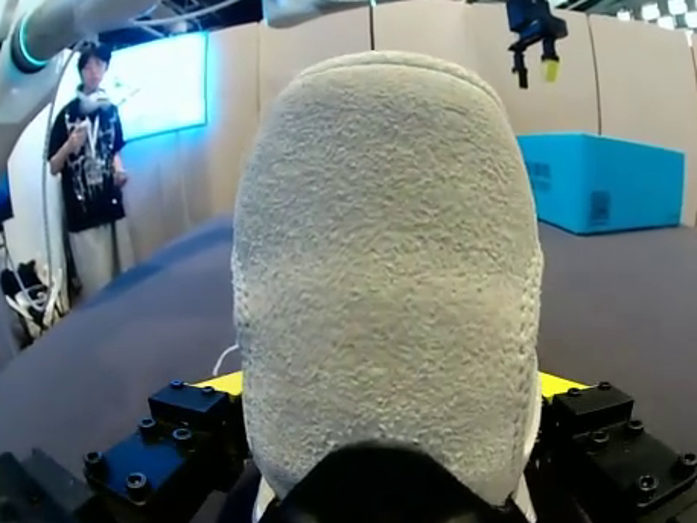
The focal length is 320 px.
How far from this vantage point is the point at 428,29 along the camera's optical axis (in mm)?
1404

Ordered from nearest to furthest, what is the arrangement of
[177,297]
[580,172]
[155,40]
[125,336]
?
[125,336], [177,297], [580,172], [155,40]

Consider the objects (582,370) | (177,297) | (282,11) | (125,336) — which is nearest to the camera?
(582,370)

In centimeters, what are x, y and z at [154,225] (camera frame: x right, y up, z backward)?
(-132.2, 22.7, -187.5)

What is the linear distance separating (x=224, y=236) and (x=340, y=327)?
53.2cm

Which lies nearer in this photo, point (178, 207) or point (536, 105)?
point (536, 105)

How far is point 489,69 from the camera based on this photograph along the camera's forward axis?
4.959 ft

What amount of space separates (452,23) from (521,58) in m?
1.420

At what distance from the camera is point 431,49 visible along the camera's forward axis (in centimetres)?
144.6

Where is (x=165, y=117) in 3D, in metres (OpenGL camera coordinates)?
(-1.180, 0.871, -1.625)

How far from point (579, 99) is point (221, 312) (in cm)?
210.8

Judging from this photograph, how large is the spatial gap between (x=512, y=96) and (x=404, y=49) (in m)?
0.695

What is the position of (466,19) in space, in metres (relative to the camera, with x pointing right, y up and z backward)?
(0.654, 1.472, -1.426)

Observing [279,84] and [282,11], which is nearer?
[282,11]

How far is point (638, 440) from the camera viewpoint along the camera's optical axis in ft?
0.140

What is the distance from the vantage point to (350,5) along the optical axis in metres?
0.516

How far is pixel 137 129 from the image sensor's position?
1.592 meters

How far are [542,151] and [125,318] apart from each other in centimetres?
58.1

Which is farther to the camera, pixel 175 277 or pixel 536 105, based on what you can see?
pixel 536 105

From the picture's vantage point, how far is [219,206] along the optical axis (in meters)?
1.905

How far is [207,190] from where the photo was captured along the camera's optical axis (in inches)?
73.14

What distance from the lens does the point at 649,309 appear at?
162 millimetres

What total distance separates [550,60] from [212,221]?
29.92 inches
